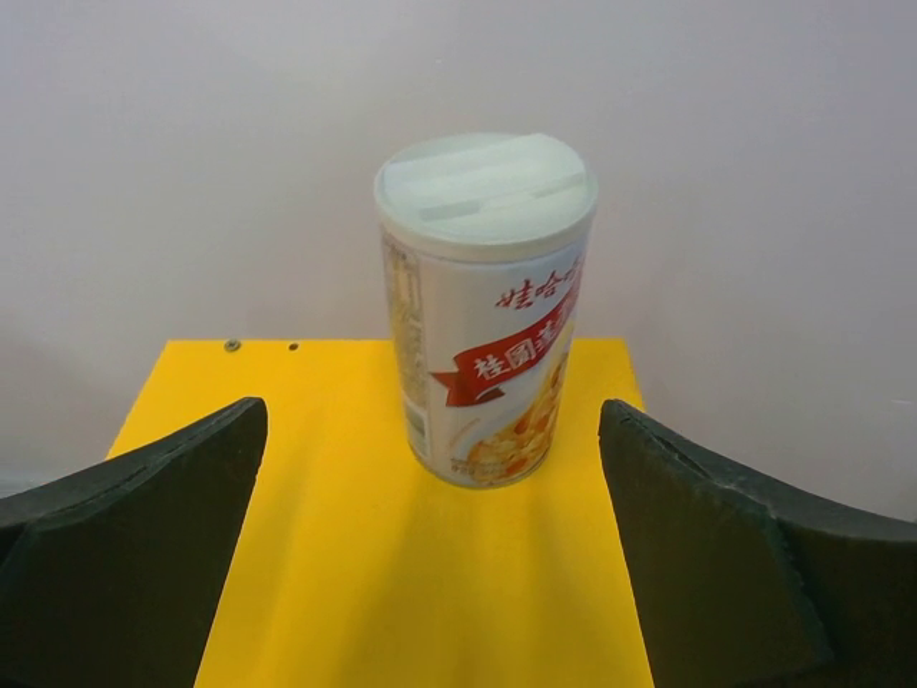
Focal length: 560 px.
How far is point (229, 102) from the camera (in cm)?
30.6
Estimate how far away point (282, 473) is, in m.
0.233
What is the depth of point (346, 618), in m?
0.191
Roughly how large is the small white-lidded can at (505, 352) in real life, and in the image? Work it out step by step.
True span ≈ 12.8 cm
Edge pixels: (479, 134), (520, 476)
Apparent span = √((520 - 479)² + (476 - 134)²) = 344 px
